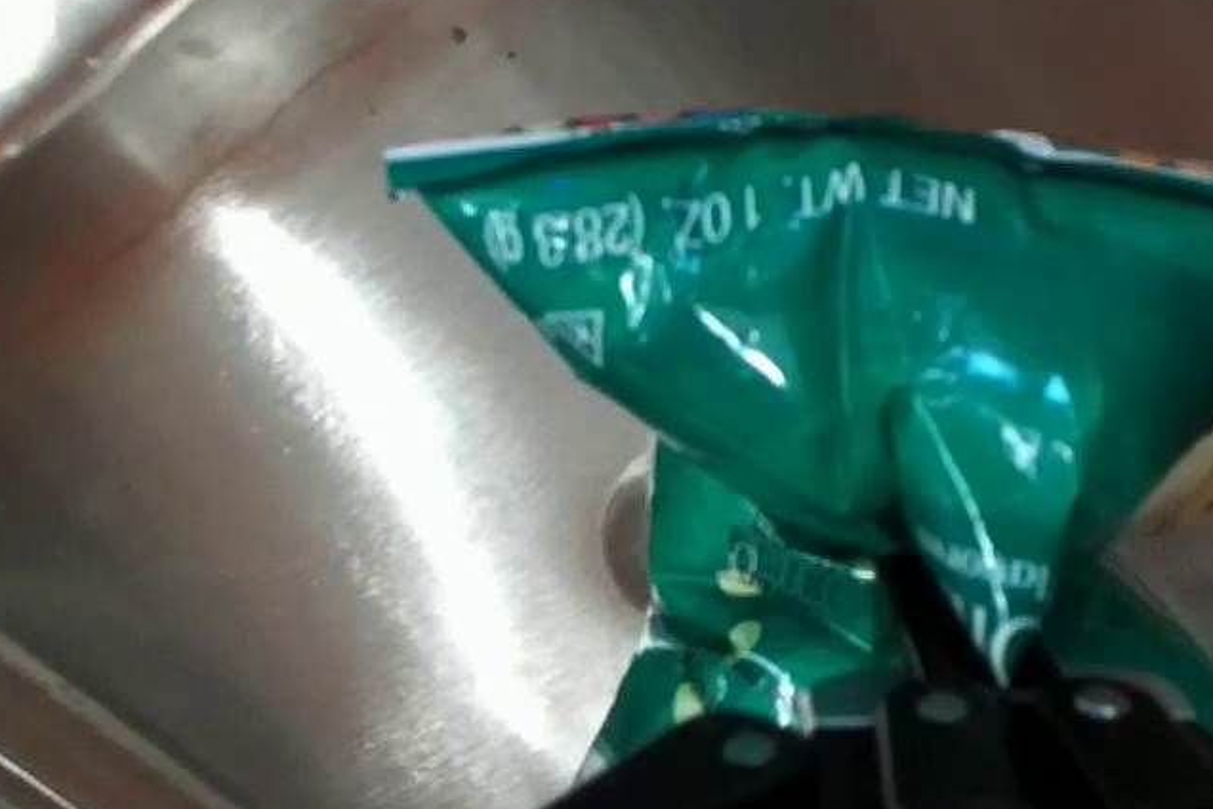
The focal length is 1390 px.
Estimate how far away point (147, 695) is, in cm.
37.3
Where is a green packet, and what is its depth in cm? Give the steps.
Location: (986, 344)
Edges: (806, 551), (1015, 133)
Apparent span = sqrt((1015 - 806)**2 + (551 - 133)**2) = 467 px
True span ~ 4.9 cm
Depth = focal length * true span / apparent span = 1390 * 4.9 / 467 = 14.6 cm
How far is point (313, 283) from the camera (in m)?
0.318
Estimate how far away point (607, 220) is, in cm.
13.8
